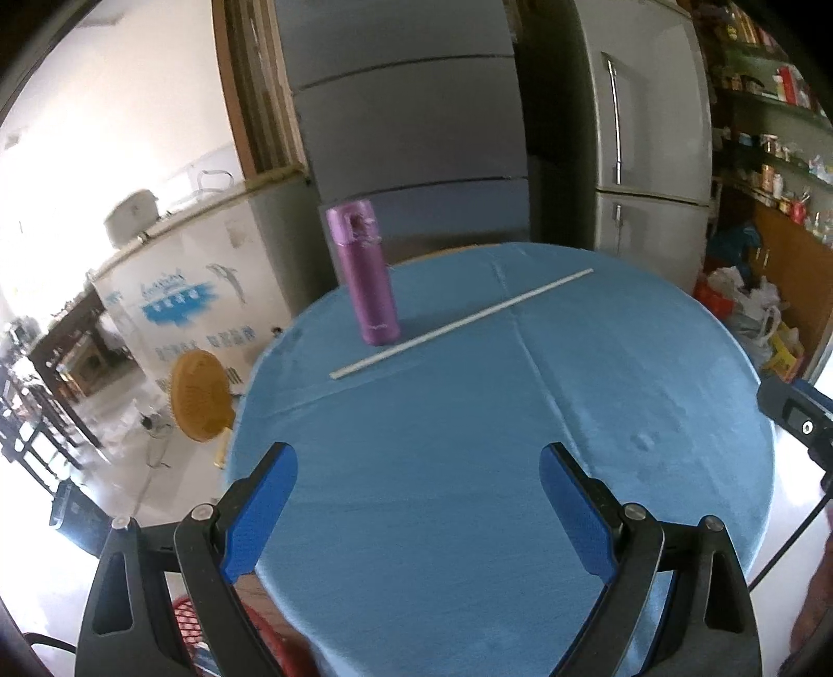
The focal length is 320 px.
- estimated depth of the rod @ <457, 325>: 51.4 cm
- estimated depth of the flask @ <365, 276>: 44.1 cm
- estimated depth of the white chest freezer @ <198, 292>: 99.6 cm
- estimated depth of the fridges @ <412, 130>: 64.8 cm
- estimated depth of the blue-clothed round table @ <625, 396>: 34.4 cm
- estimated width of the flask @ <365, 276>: 6.4 cm
